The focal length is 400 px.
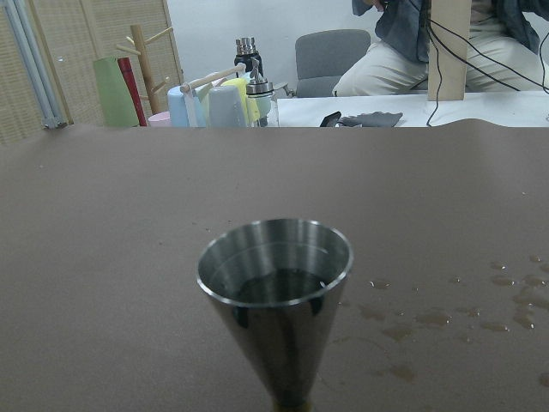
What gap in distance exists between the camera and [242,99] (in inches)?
30.80

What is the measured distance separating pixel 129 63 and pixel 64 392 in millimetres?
843

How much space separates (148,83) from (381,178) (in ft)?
2.46

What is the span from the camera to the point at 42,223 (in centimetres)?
44.6

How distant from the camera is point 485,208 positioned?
1.178 feet

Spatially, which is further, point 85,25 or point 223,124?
point 85,25

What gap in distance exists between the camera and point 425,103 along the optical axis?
3.613 feet

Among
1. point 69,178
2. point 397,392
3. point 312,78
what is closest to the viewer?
point 397,392

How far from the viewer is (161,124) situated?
879mm

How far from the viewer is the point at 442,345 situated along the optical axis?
0.748ft

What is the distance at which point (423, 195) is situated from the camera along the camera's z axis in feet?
1.30

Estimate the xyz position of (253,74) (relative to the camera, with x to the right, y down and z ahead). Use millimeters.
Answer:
(-40, -248, 738)

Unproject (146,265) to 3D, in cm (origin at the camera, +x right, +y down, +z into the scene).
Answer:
(-11.0, 4.9, 34.1)

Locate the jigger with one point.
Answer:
(275, 300)

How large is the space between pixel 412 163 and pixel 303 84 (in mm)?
1989

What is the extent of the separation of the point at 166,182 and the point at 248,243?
39.9 cm

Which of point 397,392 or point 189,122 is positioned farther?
point 189,122

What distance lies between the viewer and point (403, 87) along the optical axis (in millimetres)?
1390
